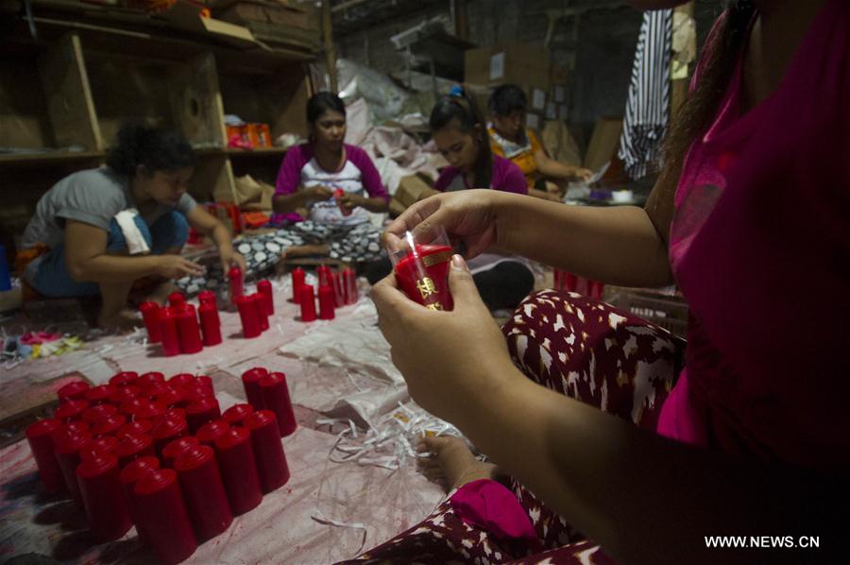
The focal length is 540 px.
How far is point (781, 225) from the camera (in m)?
0.46
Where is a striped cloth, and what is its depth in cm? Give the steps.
Location: (648, 94)
Edges: (637, 178), (661, 9)
Span in pixels = sqrt((661 - 637)**2 + (178 - 9)**2) = 171 px
True span ~ 62.3 cm
Depth = focal length * true span / span in pixels = 540 * 62.3 / 171 = 196.7 cm
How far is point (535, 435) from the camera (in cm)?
52.1
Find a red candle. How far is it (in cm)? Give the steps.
Location: (203, 491)
Edges: (192, 448), (214, 536)
Span in pixels = sqrt((214 - 192)**2 + (536 - 448)**2) = 91 px
True span ~ 13.6 cm
Depth = focal length * true span / span in pixels = 540 * 13.6 / 91 = 80.7 cm
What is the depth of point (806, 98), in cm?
44.9
